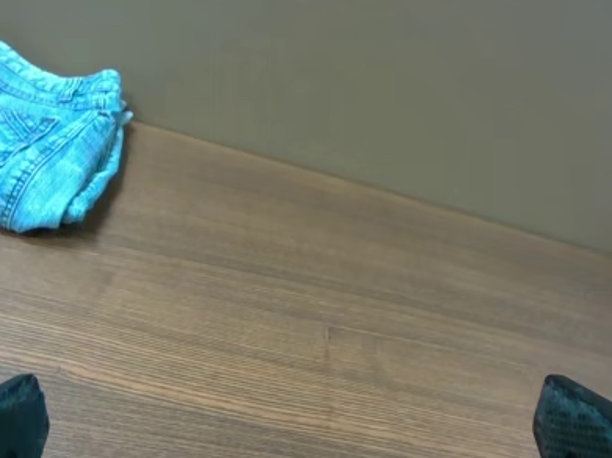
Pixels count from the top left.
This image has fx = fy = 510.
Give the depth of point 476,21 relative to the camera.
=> Looks like 52.6 centimetres.
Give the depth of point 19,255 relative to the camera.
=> Looks like 34.8 centimetres.
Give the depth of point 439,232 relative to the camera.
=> Looks like 58.6 centimetres.
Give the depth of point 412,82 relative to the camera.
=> Looks like 56.2 centimetres.
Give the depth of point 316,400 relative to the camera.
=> Looks like 32.4 centimetres.
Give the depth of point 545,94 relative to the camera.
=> Looks like 56.9 centimetres.
